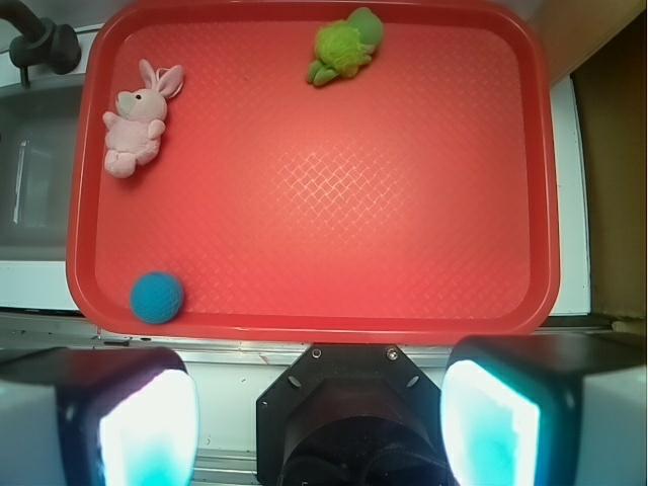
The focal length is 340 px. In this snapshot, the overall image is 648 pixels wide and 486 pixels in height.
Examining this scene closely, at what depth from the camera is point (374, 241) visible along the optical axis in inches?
11.39

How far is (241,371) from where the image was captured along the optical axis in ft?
0.932

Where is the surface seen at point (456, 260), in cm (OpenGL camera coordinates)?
(12.9, -1.1, -28.8)

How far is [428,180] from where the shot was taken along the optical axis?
0.962 feet

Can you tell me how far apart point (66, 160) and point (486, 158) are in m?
0.395

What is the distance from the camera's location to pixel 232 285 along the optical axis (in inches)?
11.31

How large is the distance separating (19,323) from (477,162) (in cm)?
45.8

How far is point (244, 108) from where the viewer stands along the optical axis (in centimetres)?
29.9

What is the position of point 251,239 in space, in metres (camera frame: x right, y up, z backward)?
(-0.049, 0.007, -0.290)

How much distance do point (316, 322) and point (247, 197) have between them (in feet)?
0.402

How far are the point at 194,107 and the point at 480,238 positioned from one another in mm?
282

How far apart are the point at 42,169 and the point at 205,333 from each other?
23.3cm

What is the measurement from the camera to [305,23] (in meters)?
0.304

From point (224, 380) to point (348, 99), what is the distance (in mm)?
269

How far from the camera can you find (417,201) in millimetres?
292

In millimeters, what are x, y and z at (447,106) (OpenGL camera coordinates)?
(127, 129, -298)

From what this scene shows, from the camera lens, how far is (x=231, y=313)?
0.285 m

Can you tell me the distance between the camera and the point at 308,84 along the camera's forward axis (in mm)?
300
